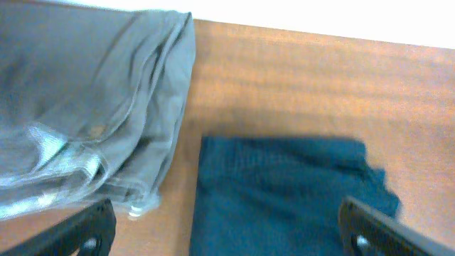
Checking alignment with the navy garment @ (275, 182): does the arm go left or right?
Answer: right
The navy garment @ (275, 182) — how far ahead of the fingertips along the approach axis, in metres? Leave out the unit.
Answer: 0.155
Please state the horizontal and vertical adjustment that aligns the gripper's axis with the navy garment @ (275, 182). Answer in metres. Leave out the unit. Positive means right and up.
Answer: 0.059, -0.113
